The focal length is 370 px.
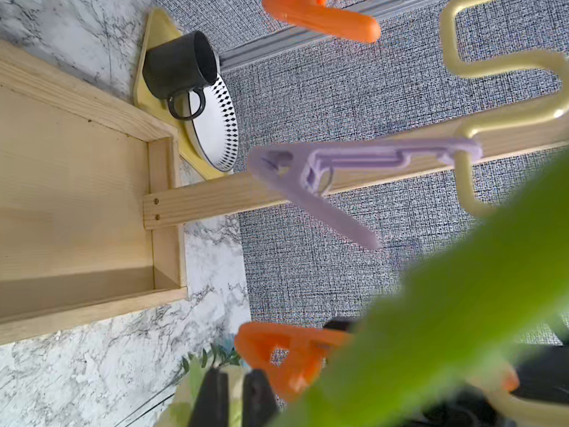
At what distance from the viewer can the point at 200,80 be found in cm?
54.0

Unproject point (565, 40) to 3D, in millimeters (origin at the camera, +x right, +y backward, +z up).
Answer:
(509, -747, 306)

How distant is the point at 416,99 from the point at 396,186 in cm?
17.6

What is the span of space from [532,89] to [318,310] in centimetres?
58.4

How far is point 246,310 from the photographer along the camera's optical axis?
0.831 m

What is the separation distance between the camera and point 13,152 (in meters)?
0.324

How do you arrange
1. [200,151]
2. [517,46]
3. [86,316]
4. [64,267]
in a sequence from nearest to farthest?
[86,316] < [64,267] < [200,151] < [517,46]

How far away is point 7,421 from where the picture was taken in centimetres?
31.0

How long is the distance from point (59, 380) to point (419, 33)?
0.850 meters

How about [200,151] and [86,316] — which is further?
[200,151]

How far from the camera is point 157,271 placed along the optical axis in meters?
0.517

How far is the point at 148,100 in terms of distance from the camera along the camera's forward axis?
1.777 feet

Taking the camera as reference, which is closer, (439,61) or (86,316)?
(86,316)

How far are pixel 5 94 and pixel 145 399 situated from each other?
385 mm

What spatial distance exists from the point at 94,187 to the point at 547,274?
1.510 ft

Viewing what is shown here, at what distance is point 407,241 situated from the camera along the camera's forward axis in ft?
2.700

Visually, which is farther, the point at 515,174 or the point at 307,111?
the point at 307,111

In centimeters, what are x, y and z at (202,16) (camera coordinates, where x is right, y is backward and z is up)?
(-17.0, -71.9, 38.3)

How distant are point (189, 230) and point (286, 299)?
0.337 meters

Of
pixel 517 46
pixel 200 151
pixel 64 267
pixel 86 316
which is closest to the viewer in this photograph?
pixel 86 316

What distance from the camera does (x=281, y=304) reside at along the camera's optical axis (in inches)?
35.06

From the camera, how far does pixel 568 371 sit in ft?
0.658

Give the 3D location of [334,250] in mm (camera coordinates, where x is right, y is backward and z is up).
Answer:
(103, -863, -71)
